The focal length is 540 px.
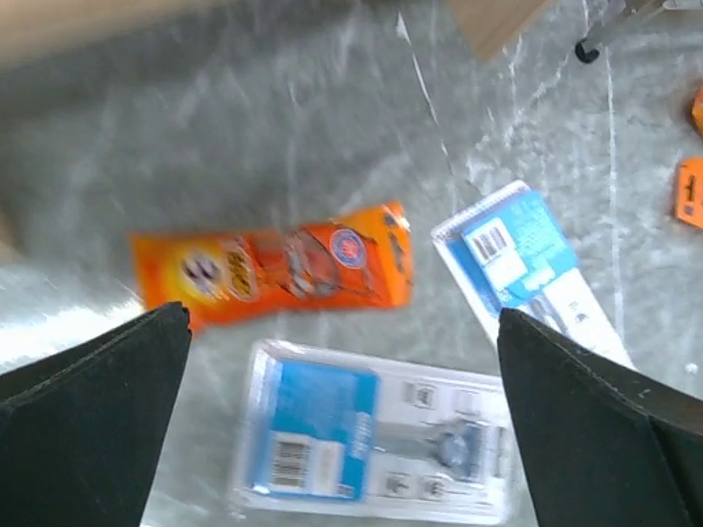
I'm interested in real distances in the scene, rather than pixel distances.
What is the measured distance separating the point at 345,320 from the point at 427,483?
0.128 metres

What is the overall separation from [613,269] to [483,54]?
0.216 m

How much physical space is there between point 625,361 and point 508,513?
0.162m

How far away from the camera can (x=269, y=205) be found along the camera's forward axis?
0.377 meters

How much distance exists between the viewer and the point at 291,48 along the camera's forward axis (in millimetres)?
402

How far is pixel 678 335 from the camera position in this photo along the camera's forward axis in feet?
1.532

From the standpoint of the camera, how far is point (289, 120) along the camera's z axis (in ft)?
1.286

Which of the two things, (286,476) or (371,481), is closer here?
(286,476)

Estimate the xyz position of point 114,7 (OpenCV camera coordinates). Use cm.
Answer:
(-7.1, -7.6, 15.9)

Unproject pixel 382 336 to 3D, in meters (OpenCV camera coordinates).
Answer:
(0.022, 0.052, 0.385)

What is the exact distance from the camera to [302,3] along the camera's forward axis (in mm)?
412

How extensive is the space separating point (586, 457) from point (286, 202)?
313 millimetres

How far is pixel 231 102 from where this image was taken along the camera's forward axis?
0.381m

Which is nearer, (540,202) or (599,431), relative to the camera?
(599,431)

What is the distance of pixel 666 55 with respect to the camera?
526 millimetres

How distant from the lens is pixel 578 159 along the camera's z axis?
0.467 metres

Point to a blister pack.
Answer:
[372, 437]
